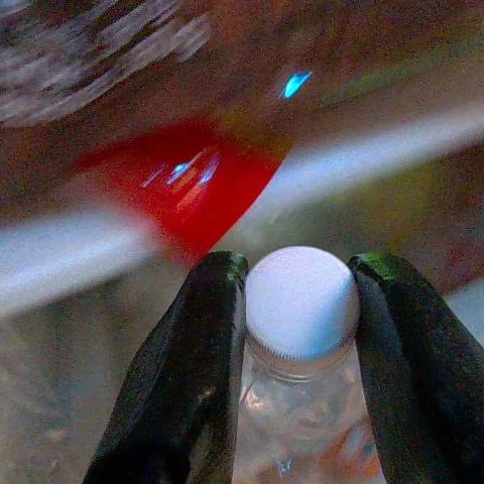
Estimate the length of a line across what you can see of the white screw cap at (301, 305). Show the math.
Actual size ≈ 2.6 cm
Edge pixels: (299, 246), (303, 363)
Apparent size = √((303 - 299)² + (363 - 246)²) = 117 px
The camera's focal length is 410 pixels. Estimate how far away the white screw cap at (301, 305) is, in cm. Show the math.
Depth = focal length · actual size / apparent size = 410 · 2.6 / 117 = 9.1 cm
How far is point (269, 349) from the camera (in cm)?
8.4
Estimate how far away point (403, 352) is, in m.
0.06
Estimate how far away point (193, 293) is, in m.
0.08
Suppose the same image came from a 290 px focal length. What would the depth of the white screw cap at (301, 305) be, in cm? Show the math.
Depth = focal length · actual size / apparent size = 290 · 2.6 / 117 = 6.4 cm
